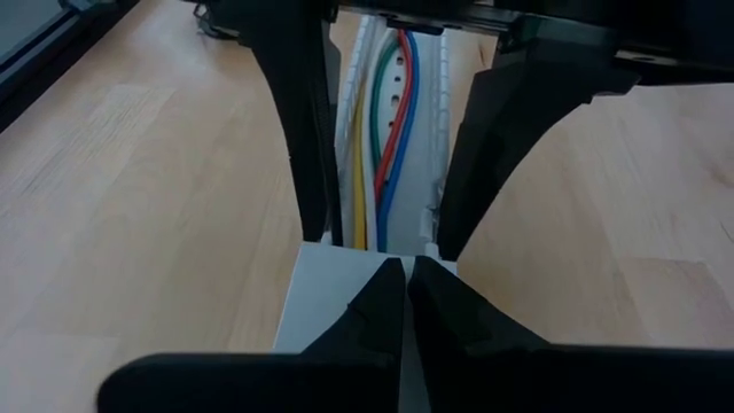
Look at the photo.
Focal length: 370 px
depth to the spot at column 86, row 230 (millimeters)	180
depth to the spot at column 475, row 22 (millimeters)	102
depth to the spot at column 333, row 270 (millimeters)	112
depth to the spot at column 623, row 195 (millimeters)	204
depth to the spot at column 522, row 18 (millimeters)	96
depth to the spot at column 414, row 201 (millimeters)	130
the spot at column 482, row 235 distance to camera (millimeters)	185
